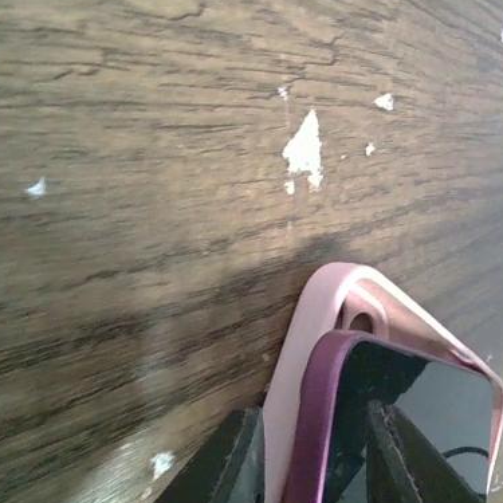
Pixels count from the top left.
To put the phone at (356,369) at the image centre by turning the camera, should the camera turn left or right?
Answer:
Right.
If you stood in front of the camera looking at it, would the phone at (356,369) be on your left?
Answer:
Yes.
